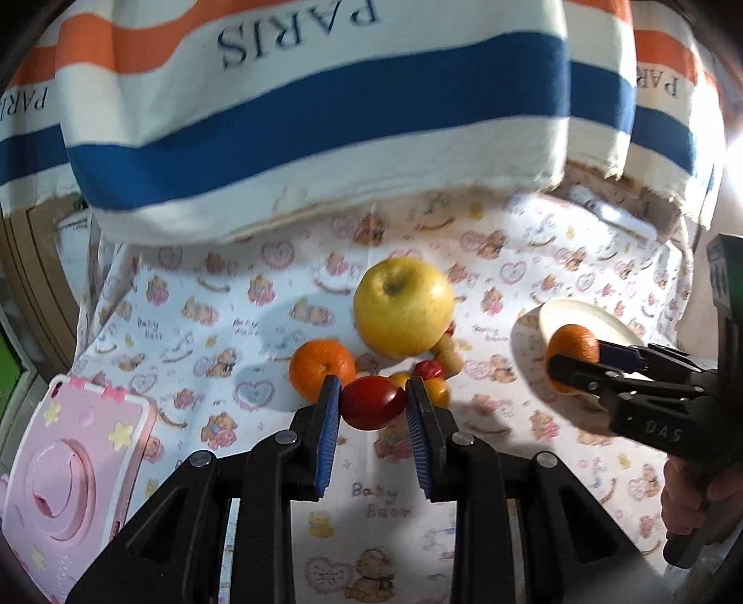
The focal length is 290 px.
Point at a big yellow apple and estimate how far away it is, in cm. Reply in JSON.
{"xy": [403, 300], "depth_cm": 21.2}
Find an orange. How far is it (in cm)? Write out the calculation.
Pixel: (318, 359)
Endpoints: (291, 383), (349, 351)
Size in the image = sqrt((349 - 291)**2 + (383 - 351)**2) = 66 px
Real size ~ 4.9 cm
Depth = focal length * real size / size in the image = 290 * 4.9 / 66 = 21.5 cm
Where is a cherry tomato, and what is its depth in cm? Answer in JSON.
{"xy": [372, 401], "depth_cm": 10.1}
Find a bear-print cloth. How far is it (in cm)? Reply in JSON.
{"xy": [199, 330], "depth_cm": 27.7}
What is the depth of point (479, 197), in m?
0.250
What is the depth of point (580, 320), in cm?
30.9
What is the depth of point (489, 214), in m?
0.258
